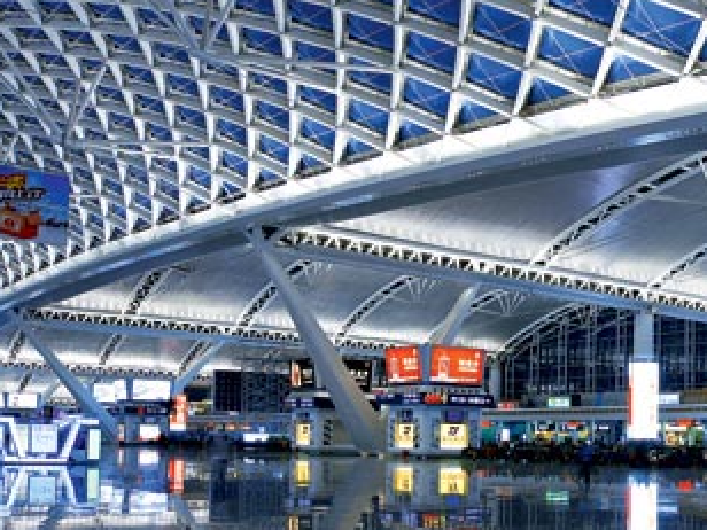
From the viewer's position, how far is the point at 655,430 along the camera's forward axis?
2259 inches

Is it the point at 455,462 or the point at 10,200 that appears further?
the point at 455,462

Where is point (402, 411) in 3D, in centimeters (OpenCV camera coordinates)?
(296, 831, 5954)

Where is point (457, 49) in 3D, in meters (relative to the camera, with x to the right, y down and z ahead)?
(3.38, -6.67, 33.09)

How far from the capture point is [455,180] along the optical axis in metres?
37.8

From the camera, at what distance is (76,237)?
2407 inches

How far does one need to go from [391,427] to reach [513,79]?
1167 inches

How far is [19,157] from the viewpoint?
50523 mm

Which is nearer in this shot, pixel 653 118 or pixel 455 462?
pixel 653 118

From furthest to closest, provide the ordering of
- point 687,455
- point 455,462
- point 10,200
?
point 455,462, point 687,455, point 10,200

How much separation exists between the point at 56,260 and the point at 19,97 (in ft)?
87.0

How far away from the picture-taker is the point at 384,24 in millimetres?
32705

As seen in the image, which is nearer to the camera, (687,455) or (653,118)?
(653,118)

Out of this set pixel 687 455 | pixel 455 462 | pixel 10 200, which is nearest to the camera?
pixel 10 200

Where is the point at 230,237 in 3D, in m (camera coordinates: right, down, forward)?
(-5.32, -1.19, 51.71)

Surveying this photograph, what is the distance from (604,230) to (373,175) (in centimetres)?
1861

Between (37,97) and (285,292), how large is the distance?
42.5 feet

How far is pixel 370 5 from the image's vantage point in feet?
104

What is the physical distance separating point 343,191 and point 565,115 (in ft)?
37.3

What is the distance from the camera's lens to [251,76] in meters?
39.0

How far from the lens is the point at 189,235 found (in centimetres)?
5289

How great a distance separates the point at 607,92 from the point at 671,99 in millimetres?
2321

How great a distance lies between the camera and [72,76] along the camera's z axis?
41.1 meters
